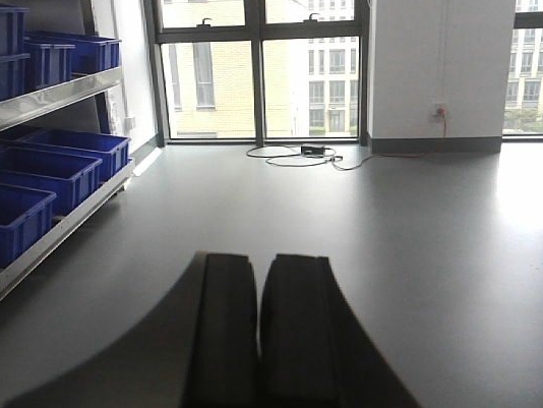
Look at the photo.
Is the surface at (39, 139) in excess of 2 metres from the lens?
yes
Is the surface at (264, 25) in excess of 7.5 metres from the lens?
no
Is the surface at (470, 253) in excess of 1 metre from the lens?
yes
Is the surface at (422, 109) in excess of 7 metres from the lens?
no
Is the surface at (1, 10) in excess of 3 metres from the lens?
no
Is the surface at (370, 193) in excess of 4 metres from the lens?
no
